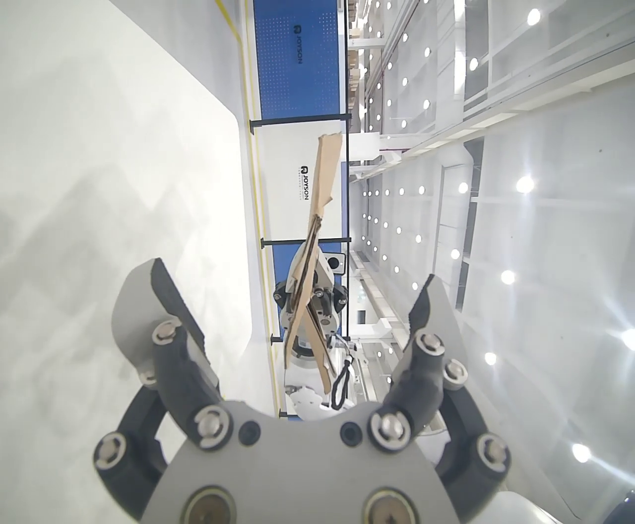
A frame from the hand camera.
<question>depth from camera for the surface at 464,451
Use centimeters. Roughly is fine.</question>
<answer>Roughly 6 cm</answer>
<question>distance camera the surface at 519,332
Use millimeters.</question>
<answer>Roughly 3769 mm</answer>
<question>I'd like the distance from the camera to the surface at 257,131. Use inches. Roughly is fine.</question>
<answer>Roughly 111 in</answer>
